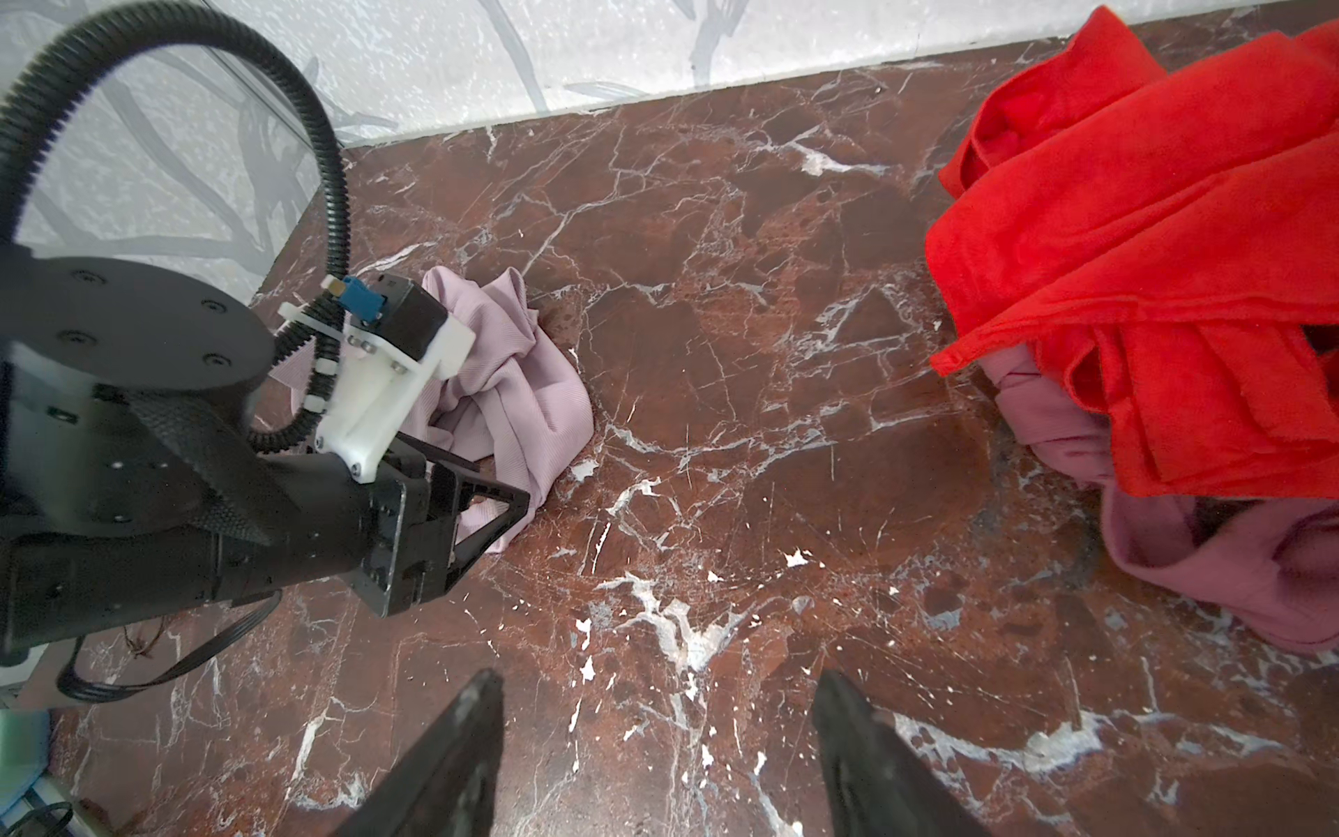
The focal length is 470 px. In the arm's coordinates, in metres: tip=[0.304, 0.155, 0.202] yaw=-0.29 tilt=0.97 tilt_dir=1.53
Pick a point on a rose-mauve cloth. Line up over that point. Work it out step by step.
Rose-mauve cloth: at (513, 411)
Spot straight below the gripper: (769, 678)
Offset right in the image ≈ -0.164 m
Offset up in the image ≈ 0.167 m
Image right, in the arm's axes = (cos(yaw), sin(yaw)) = (cos(-0.29), sin(-0.29)) = (0.958, -0.286)
Image up, in the arm's axes = (-sin(yaw), cos(yaw)) = (0.286, 0.958)
Move = offset right × image right + offset up × image up = -0.164 × (0.958, -0.286) + 0.167 × (0.286, 0.958) = (-0.109, 0.207) m
Goal = tip + move = (0.304, 0.155) + (-0.109, 0.207) = (0.195, 0.362) m
Distance to move = √((-0.109)² + 0.207²) = 0.234 m
Lined up already (within 0.02 m)? 0.234 ≥ 0.02, so no
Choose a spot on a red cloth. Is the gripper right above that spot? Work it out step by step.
Red cloth: at (1132, 242)
Spot straight below the gripper: (769, 678)
Offset right in the image ≈ 0.171 m
Offset up in the image ≈ 0.145 m
Image right, in the arm's axes = (cos(yaw), sin(yaw)) = (cos(-0.29), sin(-0.29)) = (0.958, -0.286)
Image up, in the arm's axes = (-sin(yaw), cos(yaw)) = (0.286, 0.958)
Move = offset right × image right + offset up × image up = 0.171 × (0.958, -0.286) + 0.145 × (0.286, 0.958) = (0.205, 0.090) m
Goal = tip + move = (0.304, 0.155) + (0.205, 0.090) = (0.509, 0.245) m
Distance to move = √(0.205² + 0.090²) = 0.224 m
Lined up (within 0.02 m)? 0.224 ≥ 0.02, so no
